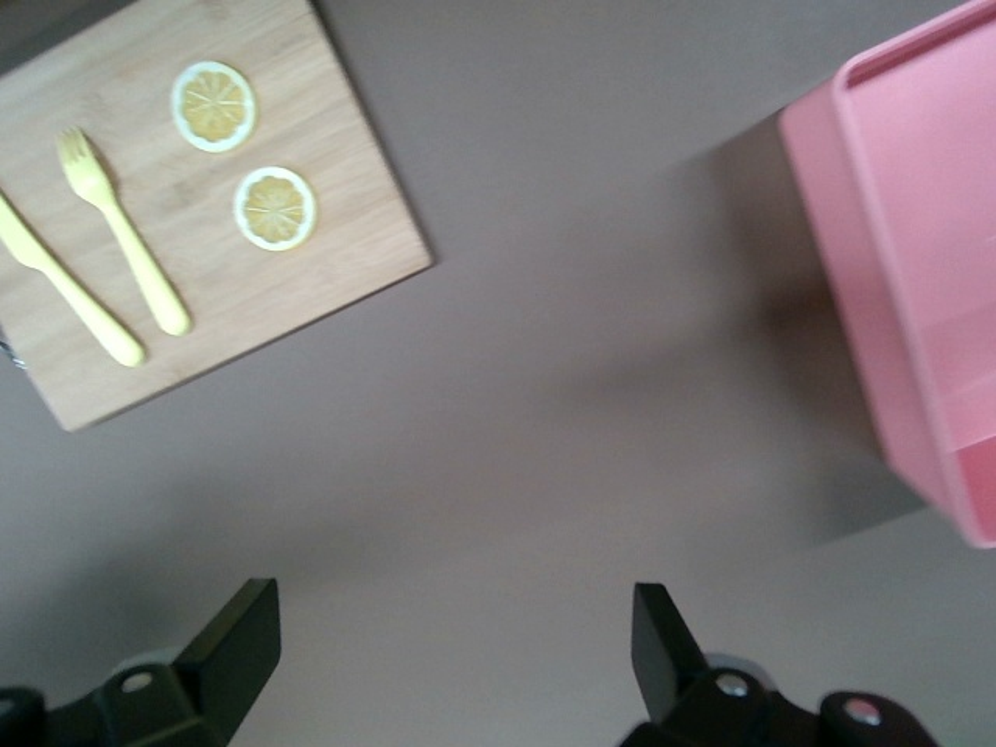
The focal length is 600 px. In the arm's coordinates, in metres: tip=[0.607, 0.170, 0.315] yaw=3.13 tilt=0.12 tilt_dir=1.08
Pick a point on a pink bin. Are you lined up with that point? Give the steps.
Pink bin: pixel (890, 143)
Where the gripper would land: (507, 362)
Error right in the image ≈ 0.271 m
Error up in the image ≈ 0.158 m
Image right, in the arm's axes = (cos(yaw), sin(yaw)) = (cos(3.13), sin(3.13)) = (-1.000, 0.012)
Image up, in the arm's axes = (-sin(yaw), cos(yaw)) = (-0.012, -1.000)
Move = error right × image right + error up × image up = 0.271 × (-1.000, 0.012) + 0.158 × (-0.012, -1.000) = (-0.273, -0.155) m
Target = tip + move = (0.607, 0.170) + (-0.273, -0.155) = (0.334, 0.015) m
Length of the move = √((-0.273)² + (-0.155)²) = 0.314 m
Lined up (within 0.02 m)? 0.314 ≥ 0.02, so no
